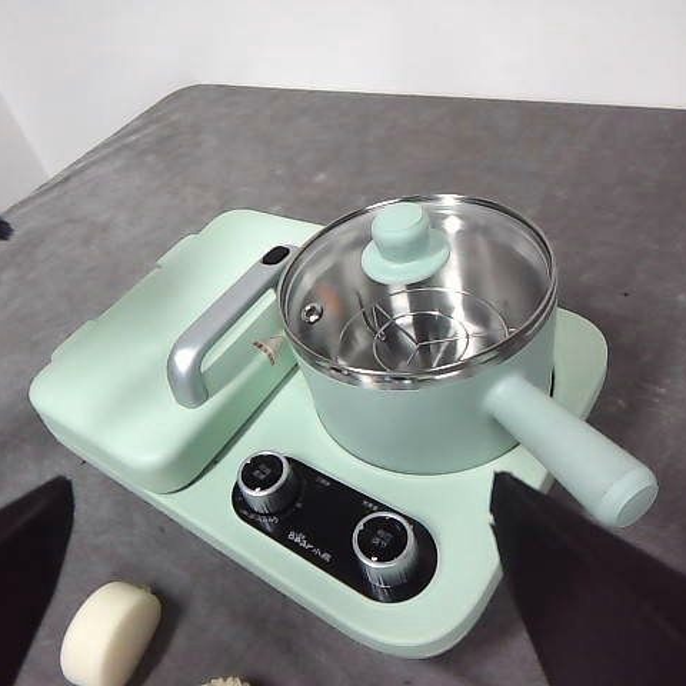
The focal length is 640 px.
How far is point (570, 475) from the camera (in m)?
0.292
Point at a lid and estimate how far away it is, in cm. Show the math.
Position in the image: (418, 289)
Opposite edges: (285, 321), (552, 257)
Apparent size = √((552 - 285)² + (321 - 257)²) = 275 px
Physical size ≈ 14.8 cm
Depth = focal length · physical size / apparent size = 640 · 14.8 / 275 = 34.4 cm
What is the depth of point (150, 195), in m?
0.845
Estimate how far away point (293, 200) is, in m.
0.738
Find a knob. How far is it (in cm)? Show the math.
Position in the image: (267, 482)
Opposite edges: (252, 454), (282, 510)
Apparent size = √((282 - 252)² + (510 - 454)²) = 64 px
Physical size ≈ 3.8 cm
Depth = focal length · physical size / apparent size = 640 · 3.8 / 64 = 38.0 cm
